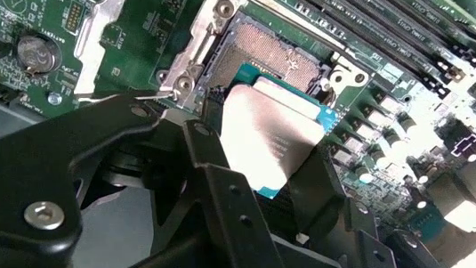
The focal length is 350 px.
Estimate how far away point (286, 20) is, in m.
0.179
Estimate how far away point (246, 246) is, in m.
0.072
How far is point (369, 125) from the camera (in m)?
0.205
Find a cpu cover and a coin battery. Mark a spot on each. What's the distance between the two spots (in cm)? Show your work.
Cpu cover: at (123, 25), depth ≈ 18.5 cm
Coin battery: at (34, 52), depth ≈ 18.9 cm
Offset across the image ≈ 5.1 cm
Depth offset = 18.9 - 18.5 = 0.4 cm
Distance = sqrt(offset across the image^2 + depth offset^2) = sqrt(5.1^2 + 0.4^2) = 5.1 cm
